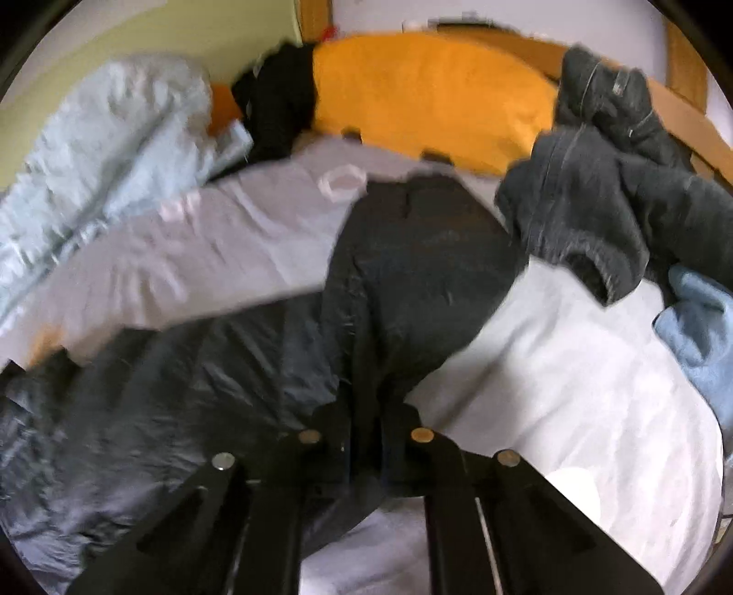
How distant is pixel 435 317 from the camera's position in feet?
0.504

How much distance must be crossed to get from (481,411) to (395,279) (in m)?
0.089

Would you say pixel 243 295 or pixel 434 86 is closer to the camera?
pixel 243 295

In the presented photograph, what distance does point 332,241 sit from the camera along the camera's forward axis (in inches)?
9.28

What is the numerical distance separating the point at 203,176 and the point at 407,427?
472 mm

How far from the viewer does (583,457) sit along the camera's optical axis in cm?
9.7

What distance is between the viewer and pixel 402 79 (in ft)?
1.025

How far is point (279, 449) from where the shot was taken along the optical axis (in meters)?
0.069

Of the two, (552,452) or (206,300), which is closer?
(552,452)

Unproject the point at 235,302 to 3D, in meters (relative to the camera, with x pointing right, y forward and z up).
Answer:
(-0.096, 0.194, 0.005)

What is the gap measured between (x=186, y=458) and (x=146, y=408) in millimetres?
42

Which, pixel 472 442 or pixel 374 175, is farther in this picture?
pixel 374 175

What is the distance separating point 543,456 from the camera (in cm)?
10.4

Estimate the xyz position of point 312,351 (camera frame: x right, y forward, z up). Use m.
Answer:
(-0.027, 0.145, -0.023)

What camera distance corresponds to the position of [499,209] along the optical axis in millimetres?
254

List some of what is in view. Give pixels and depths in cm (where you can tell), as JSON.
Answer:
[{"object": "light blue cloth", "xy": [701, 330]}, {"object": "orange cushion", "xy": [431, 96], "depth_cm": 29.6}]

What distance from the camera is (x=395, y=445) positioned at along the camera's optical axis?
2.95 inches

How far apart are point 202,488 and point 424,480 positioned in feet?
0.195
